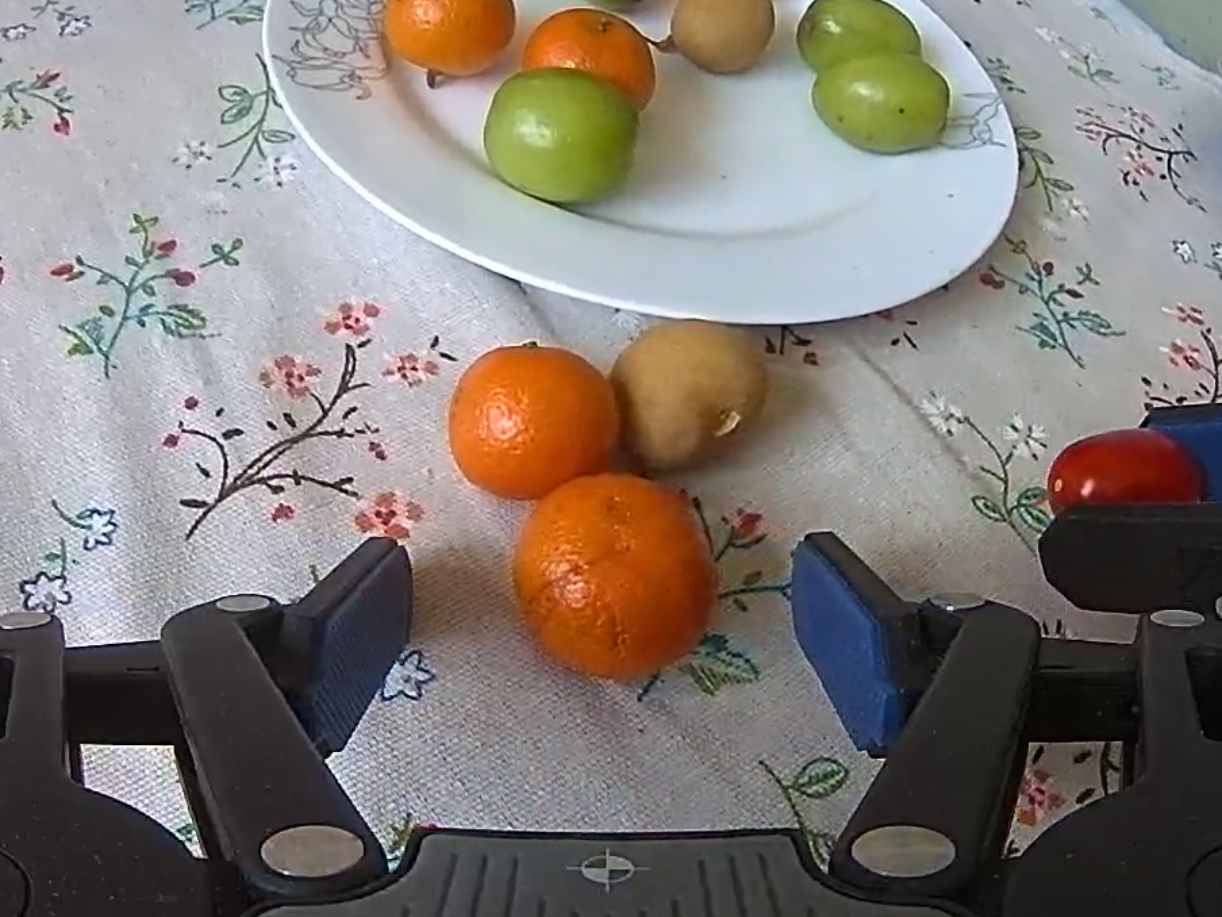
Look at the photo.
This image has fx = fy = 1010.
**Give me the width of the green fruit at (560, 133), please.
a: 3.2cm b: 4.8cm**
a

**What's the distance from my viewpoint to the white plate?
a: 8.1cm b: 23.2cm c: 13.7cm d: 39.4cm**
b

